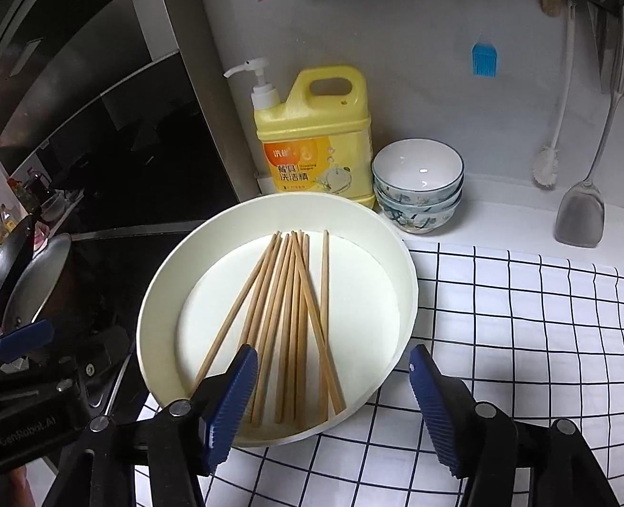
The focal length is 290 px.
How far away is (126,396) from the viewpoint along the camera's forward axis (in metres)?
0.305

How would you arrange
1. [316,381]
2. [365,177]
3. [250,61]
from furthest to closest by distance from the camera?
1. [365,177]
2. [250,61]
3. [316,381]

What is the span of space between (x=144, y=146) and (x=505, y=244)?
563 mm

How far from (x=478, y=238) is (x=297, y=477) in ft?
1.219

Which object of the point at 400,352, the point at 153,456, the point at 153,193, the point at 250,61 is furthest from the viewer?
the point at 153,193

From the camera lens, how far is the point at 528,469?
16.1 centimetres

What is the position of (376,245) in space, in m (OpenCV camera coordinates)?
(0.072, -0.010, 0.327)

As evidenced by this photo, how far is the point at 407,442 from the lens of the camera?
21.6cm

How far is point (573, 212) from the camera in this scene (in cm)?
28.3

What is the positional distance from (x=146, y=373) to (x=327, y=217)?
0.897 feet

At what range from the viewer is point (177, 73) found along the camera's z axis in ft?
0.968

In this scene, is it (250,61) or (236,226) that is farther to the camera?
(236,226)

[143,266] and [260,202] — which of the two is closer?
[260,202]

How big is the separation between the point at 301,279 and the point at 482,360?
221 millimetres

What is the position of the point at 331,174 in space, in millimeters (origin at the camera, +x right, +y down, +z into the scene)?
(24, -102, 367)

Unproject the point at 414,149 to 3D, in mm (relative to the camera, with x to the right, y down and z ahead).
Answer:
(135, -144, 363)

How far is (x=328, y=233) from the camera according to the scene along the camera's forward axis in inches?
14.96

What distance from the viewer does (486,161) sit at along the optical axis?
373mm

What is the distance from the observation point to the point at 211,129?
0.362 meters

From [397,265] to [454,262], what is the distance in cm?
9.8

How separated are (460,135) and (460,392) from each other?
39.0cm

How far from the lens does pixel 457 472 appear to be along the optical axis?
5.5 cm

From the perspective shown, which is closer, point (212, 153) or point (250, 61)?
point (250, 61)
